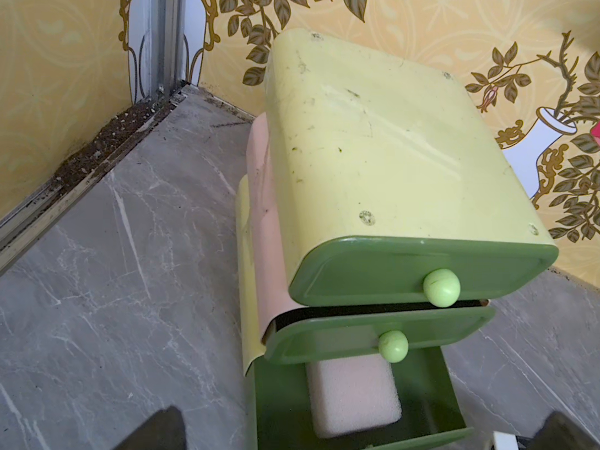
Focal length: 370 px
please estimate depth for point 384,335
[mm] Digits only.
282
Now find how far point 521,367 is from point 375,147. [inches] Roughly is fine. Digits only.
15
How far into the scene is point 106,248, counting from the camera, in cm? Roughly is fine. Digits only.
40
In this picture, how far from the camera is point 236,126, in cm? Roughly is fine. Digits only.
57
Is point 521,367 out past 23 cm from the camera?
yes
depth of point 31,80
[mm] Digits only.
394
